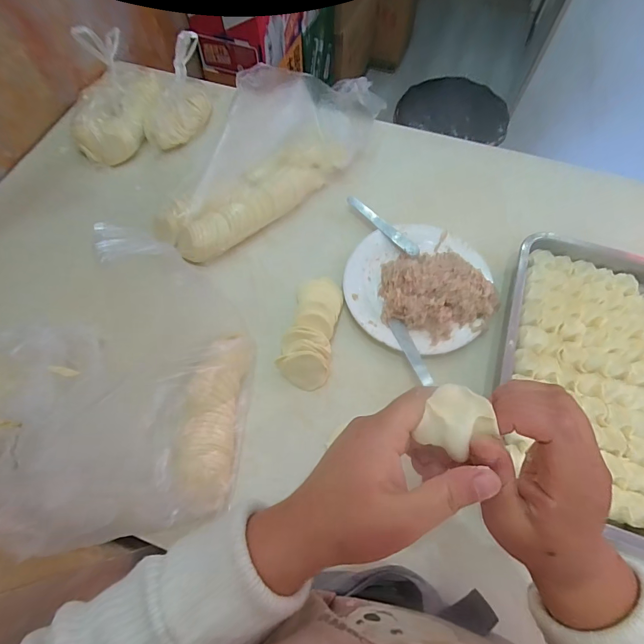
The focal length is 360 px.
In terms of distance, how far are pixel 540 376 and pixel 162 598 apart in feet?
1.580

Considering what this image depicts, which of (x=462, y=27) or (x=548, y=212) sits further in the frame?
(x=462, y=27)

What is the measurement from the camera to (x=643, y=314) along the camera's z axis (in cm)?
51.7

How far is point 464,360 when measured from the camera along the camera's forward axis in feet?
1.733

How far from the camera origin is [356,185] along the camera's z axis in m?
0.671

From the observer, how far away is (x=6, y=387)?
44.6 cm

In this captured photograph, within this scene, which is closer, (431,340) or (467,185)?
(431,340)

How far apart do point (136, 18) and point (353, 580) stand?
118.2cm

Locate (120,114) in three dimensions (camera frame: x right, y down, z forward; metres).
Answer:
(-0.384, -0.394, 0.692)

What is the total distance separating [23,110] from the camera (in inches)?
27.55

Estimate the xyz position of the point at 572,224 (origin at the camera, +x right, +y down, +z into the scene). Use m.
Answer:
(0.430, -0.167, 0.624)

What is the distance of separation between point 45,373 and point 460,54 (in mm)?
2547

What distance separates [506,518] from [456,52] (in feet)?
8.588

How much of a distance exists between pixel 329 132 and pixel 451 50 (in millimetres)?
2066

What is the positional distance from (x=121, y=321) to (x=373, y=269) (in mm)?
385

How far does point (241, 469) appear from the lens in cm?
46.9

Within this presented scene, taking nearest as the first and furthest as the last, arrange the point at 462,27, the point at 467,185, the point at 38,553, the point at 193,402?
the point at 38,553
the point at 193,402
the point at 467,185
the point at 462,27

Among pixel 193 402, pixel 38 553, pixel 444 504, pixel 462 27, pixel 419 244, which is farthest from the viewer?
pixel 462 27

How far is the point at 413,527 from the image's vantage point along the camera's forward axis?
0.188 meters

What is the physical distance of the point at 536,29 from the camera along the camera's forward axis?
191.8cm

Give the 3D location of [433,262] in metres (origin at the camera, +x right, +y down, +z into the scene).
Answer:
(0.173, -0.093, 0.563)

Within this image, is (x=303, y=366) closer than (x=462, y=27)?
Yes

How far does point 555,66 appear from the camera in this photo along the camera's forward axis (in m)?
1.313
